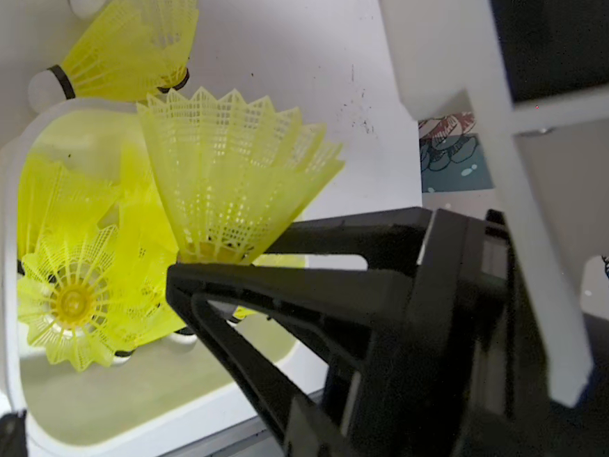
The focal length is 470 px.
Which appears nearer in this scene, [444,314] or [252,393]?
[444,314]

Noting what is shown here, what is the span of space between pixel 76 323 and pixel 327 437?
0.19 metres

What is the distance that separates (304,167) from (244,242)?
35 millimetres

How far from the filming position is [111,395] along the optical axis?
256 mm

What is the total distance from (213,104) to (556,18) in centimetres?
10.5

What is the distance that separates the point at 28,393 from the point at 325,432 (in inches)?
7.74

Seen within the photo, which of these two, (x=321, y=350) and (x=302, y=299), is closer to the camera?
(x=302, y=299)

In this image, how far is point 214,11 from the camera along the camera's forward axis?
384 mm

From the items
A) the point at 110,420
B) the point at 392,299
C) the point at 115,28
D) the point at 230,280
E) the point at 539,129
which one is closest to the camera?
the point at 539,129

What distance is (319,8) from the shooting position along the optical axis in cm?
54.3

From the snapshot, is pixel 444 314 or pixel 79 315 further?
pixel 79 315

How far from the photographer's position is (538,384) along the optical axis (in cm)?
12.8

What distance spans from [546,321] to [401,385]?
33mm

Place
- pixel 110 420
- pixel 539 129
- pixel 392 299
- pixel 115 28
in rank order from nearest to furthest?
pixel 539 129 → pixel 392 299 → pixel 110 420 → pixel 115 28

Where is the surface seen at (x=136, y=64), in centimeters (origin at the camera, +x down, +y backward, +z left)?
(-9.4, -26.5, 10.2)

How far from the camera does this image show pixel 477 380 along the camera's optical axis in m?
0.13

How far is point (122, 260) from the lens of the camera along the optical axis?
0.817ft

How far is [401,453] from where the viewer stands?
0.13m

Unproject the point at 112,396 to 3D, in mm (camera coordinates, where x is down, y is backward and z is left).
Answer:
(89, -256, 108)

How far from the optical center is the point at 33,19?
0.24 metres

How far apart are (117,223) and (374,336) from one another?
173 millimetres

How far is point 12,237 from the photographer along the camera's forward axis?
0.574ft

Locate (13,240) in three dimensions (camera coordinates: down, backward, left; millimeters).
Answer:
(6, -175, 122)
